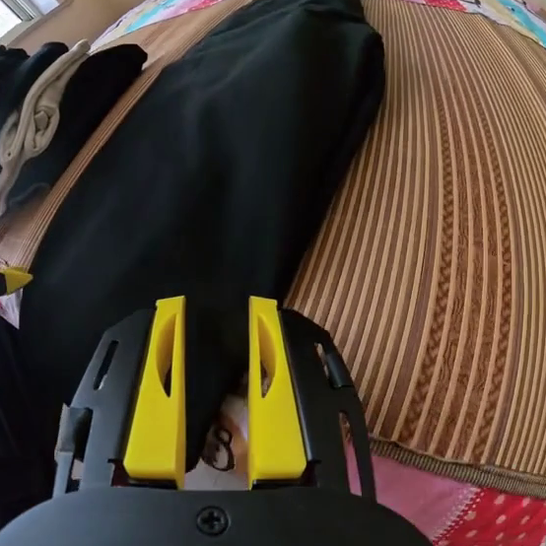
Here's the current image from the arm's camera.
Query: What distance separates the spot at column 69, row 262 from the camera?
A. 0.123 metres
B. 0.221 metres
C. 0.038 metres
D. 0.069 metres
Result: B. 0.221 metres
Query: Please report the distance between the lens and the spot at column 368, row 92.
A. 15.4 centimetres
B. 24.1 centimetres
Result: B. 24.1 centimetres
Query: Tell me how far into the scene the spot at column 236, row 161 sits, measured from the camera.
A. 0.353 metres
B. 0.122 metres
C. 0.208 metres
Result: C. 0.208 metres
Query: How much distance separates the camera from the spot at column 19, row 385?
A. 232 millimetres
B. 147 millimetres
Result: A. 232 millimetres
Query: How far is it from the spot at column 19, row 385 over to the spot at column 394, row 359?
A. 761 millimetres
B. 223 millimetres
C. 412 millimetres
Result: C. 412 millimetres
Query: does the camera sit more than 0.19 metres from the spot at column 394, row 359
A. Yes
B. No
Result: B. No
